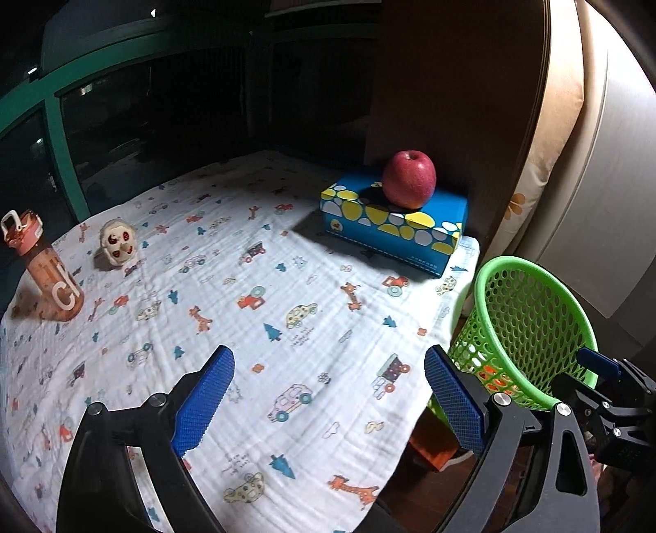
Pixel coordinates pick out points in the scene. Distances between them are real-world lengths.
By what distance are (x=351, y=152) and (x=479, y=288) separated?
20.49 inches

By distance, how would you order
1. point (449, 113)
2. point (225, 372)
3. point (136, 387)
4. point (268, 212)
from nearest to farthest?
point (225, 372)
point (136, 387)
point (449, 113)
point (268, 212)

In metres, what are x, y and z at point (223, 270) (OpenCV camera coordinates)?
(-0.165, -0.014, 0.378)

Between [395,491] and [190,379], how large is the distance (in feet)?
2.695

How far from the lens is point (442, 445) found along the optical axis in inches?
16.36

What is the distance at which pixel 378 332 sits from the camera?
304 mm

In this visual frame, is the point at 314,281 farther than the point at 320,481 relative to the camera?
Yes

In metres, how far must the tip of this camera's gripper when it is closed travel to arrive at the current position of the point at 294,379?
0.159

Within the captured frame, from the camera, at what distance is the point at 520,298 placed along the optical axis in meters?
0.374

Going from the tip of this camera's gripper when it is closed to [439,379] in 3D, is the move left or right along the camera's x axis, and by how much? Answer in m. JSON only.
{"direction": "right", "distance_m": 0.048}

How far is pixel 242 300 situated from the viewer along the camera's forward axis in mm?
339

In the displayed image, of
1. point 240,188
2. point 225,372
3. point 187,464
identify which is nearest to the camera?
point 225,372

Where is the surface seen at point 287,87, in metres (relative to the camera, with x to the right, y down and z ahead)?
(-0.125, -0.597, 0.613)

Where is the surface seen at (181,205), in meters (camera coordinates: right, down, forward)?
(-0.356, -0.180, 0.526)

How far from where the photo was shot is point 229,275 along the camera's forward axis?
0.371m

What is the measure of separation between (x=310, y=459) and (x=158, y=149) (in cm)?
75.2

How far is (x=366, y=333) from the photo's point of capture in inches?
11.98

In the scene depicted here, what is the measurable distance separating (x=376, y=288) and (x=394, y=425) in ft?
0.636

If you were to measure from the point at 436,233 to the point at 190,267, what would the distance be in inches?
15.17

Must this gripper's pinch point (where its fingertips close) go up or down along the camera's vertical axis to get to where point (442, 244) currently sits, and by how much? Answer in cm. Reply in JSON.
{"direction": "up", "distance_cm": 8.3}

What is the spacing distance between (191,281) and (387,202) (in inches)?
13.00

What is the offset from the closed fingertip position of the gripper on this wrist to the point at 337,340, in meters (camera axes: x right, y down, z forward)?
(0.013, 0.039, 0.171)

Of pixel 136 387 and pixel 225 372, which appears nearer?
pixel 225 372

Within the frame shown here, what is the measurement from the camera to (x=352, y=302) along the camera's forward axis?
34.2cm

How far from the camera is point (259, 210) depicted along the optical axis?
50.0cm

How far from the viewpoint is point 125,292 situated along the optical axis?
333 mm
